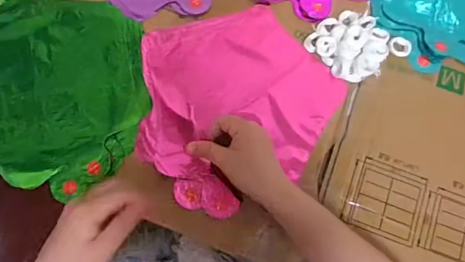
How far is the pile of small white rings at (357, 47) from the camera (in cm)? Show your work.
Edge pixels: (322, 20), (378, 74)
True size ≈ 9.8 cm
Apparent size = √((378 − 322)² + (74 − 20)²) = 78 px
Focal length ≈ 400 px
Distance = focal length × true size ÷ apparent size = 400 × 9.8 ÷ 78 = 50.3 cm
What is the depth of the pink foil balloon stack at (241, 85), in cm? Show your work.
Edge pixels: (230, 13), (229, 217)
True size ≈ 24.6 cm
Apparent size = √((230 − 229)² + (217 − 13)²) = 204 px
Distance = focal length × true size ÷ apparent size = 400 × 24.6 ÷ 204 = 48.2 cm
